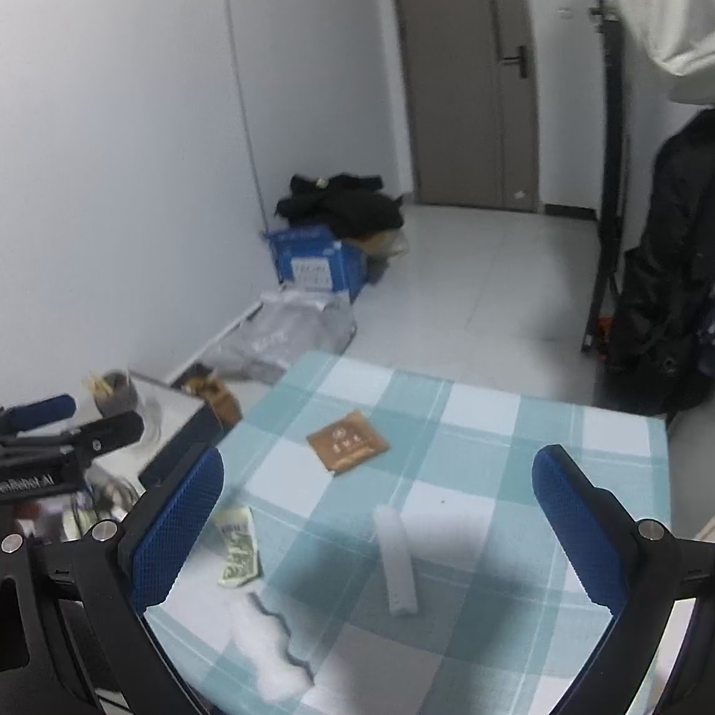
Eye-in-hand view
Between the brown packet at pixel column 347, row 442 and the yellow packet at pixel column 239, row 546, which has the larger pixel column number, counting from the image's left edge: the yellow packet at pixel column 239, row 546 or the brown packet at pixel column 347, row 442? Return JSON.
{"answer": "the brown packet"}
Pulling the yellow packet at pixel column 239, row 546 toward the side edge of the photo it's closest to: left or right? Return JSON.
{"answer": "left"}
Suppose the frame were flipped horizontally; would the tissue then be rightward of the white paper roll? Return JSON.
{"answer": "yes"}
If the robot clears objects from left to right in the image, which does it pick first, the white paper roll or the tissue? Return JSON.
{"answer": "the tissue"}
Dragging both straight at the camera, does the tissue reach it after the brown packet at pixel column 347, row 442? Return JSON.
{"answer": "no"}
